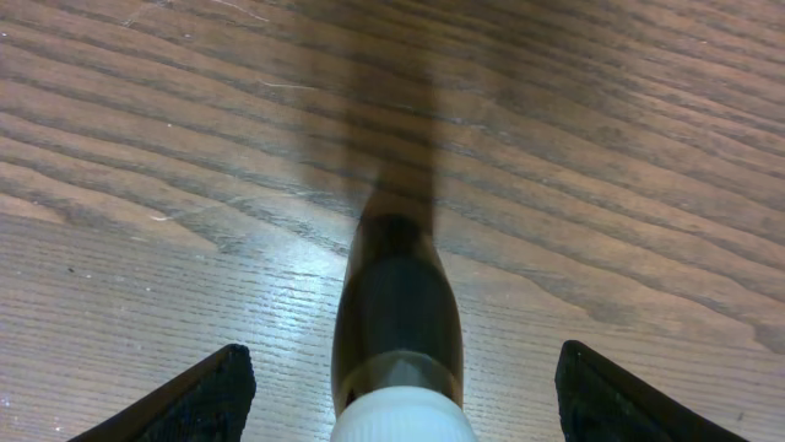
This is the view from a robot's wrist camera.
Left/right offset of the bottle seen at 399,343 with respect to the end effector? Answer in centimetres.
0.2 cm to the right.
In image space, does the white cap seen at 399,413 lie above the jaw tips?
No.
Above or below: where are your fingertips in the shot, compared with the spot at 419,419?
Above.
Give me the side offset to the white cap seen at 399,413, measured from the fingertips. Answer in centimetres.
0.2 cm to the right.
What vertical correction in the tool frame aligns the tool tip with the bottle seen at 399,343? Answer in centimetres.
1.0 cm up.
